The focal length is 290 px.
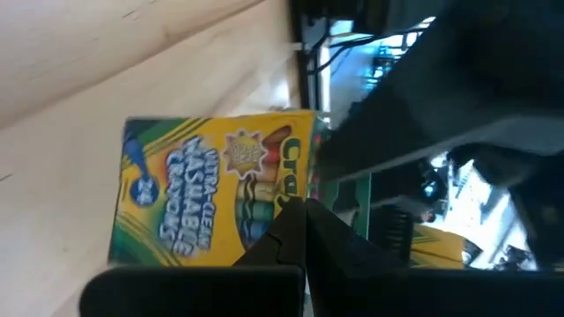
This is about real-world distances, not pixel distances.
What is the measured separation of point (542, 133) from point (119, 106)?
22.7 cm

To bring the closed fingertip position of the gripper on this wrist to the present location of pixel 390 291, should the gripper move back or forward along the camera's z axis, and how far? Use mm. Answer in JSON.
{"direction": "back", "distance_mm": 70}

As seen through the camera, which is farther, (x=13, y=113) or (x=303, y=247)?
(x=13, y=113)

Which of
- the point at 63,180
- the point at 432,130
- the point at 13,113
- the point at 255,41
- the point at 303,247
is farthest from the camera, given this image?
the point at 255,41

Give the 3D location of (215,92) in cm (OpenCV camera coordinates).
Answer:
(-6.6, -7.2, 29.5)

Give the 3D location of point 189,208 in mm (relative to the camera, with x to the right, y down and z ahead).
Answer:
(-39, 20, 122)

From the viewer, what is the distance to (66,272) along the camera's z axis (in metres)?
0.18

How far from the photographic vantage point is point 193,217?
0.12 metres

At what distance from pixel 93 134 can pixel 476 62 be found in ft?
0.68

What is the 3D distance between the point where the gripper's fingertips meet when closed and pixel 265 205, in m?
0.02

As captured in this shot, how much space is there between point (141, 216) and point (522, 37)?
0.16 metres

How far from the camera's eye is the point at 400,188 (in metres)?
0.16

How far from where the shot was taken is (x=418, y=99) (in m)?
0.10

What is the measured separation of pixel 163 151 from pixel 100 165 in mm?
93

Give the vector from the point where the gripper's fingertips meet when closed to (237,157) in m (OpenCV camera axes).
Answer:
(-0.028, -0.020, 0.012)

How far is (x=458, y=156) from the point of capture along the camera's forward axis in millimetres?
155

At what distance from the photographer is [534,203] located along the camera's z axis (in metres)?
0.14

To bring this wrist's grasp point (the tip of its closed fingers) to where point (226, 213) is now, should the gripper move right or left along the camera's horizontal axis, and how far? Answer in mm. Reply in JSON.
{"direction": "left", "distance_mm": 32}

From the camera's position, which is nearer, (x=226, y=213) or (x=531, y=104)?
(x=531, y=104)

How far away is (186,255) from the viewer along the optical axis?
0.390 ft

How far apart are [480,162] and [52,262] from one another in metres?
0.26

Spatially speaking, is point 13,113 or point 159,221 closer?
point 159,221

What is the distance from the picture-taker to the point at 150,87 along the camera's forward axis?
0.22 metres

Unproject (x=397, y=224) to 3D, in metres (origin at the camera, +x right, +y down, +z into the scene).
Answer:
(0.110, 0.059, 0.264)

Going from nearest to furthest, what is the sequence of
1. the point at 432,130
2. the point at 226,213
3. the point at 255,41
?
the point at 432,130, the point at 226,213, the point at 255,41

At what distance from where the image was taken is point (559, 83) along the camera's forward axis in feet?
0.27

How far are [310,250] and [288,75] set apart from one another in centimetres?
40.8
